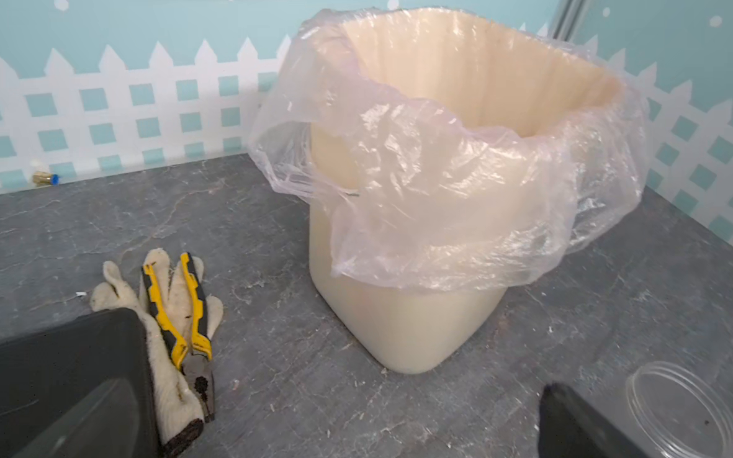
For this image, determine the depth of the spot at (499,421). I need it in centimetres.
approximately 41.7 centimetres
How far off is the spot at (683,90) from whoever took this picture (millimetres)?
approximately 700 millimetres
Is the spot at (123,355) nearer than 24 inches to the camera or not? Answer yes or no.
yes
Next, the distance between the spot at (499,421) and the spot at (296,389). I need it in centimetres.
approximately 18.7 centimetres
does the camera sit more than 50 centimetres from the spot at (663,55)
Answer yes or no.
yes
